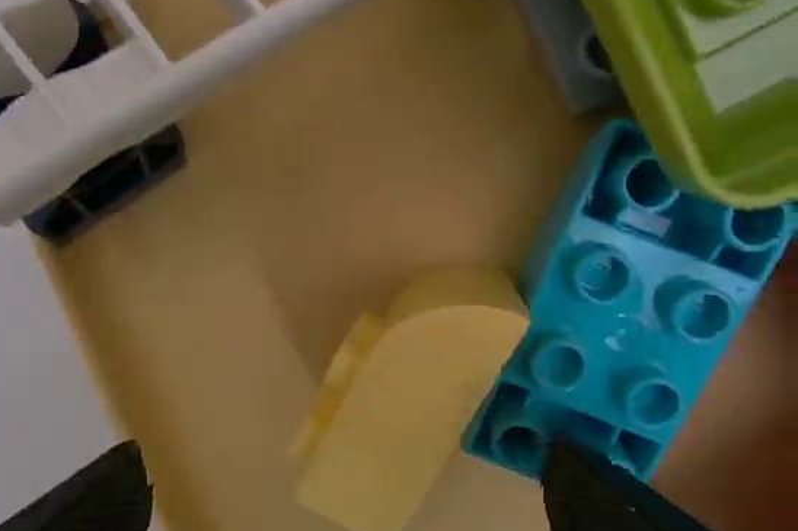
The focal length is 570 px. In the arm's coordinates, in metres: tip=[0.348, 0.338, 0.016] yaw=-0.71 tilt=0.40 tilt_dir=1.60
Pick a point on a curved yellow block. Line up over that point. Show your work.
Curved yellow block: pixel (408, 412)
Going straight down, the gripper lands at: (356, 453)
Offset right in the image ≈ 0.008 m
Offset up in the image ≈ 0.009 m
Image right, in the arm's axes = (cos(yaw), sin(yaw)) = (cos(-0.71), sin(-0.71)) = (0.758, -0.652)
Image up, in the arm's axes = (-sin(yaw), cos(yaw)) = (0.652, 0.758)
Move = offset right × image right + offset up × image up = 0.008 × (0.758, -0.652) + 0.009 × (0.652, 0.758) = (0.012, 0.002) m
Goal = tip + move = (0.348, 0.338) + (0.012, 0.002) = (0.360, 0.340) m
Length of the move = √(0.012² + 0.002²) = 0.012 m
Lined up already (within 0.02 m)? 0.012 < 0.02, so yes
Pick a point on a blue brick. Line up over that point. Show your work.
Blue brick: pixel (637, 304)
Going straight down, the gripper lands at: (356, 453)
Offset right in the image ≈ 0.046 m
Offset up in the image ≈ 0.026 m
Image right, in the arm's axes = (cos(yaw), sin(yaw)) = (cos(-0.71), sin(-0.71)) = (0.758, -0.652)
Image up, in the arm's axes = (-sin(yaw), cos(yaw)) = (0.652, 0.758)
Move = offset right × image right + offset up × image up = 0.046 × (0.758, -0.652) + 0.026 × (0.652, 0.758) = (0.052, -0.010) m
Goal = tip + move = (0.348, 0.338) + (0.052, -0.010) = (0.400, 0.328) m
Length of the move = √(0.052² + (-0.010)²) = 0.053 m
Lined up already (within 0.02 m)? 0.053 ≥ 0.02, so no
